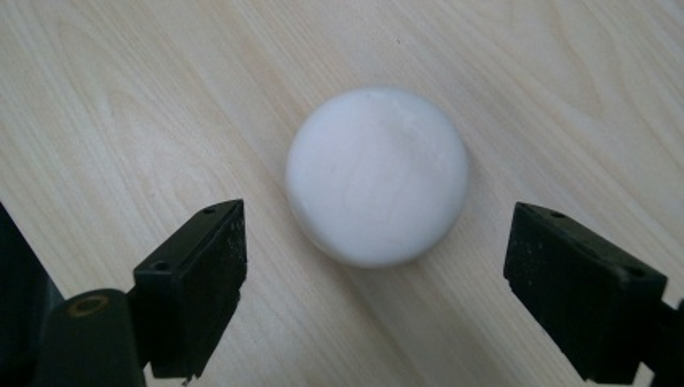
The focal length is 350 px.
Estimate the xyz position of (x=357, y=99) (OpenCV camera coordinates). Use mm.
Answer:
(6, -33, 122)

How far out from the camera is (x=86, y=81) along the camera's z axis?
16.2 cm

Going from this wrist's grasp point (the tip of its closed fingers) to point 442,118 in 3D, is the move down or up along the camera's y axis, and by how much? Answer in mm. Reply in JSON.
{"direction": "up", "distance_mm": 32}

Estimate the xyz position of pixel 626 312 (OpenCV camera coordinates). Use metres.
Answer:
(0.051, 0.021, 0.062)

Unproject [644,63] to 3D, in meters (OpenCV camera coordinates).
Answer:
(0.135, -0.058, 0.155)

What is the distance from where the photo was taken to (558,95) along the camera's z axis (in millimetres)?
155

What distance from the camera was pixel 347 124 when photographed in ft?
0.395

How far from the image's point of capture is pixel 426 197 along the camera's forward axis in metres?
0.116

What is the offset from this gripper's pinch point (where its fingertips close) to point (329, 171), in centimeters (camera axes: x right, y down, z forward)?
(-1.3, -1.4, 0.6)

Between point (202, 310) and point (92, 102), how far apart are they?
0.465ft

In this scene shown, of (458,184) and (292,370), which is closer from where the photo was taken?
(458,184)

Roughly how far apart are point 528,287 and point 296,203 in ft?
0.243

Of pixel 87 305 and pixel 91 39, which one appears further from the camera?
pixel 91 39

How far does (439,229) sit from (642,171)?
0.350 feet

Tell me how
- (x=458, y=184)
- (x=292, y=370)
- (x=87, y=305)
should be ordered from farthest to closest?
1. (x=292, y=370)
2. (x=458, y=184)
3. (x=87, y=305)

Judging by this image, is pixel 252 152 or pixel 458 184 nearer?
pixel 458 184

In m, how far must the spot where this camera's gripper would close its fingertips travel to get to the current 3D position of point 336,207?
0.012

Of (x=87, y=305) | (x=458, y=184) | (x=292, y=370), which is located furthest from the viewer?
(x=292, y=370)

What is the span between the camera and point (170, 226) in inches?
6.13

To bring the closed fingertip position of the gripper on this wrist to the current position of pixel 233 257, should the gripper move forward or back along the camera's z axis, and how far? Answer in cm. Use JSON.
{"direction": "back", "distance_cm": 2.8}

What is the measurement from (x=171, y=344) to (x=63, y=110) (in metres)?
0.152

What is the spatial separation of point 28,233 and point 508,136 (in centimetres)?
21.9

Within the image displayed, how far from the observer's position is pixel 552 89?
155 mm

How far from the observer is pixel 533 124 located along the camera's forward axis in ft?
0.506

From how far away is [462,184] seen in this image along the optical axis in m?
0.119

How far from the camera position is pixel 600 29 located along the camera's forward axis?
0.513 ft

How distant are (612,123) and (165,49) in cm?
20.5
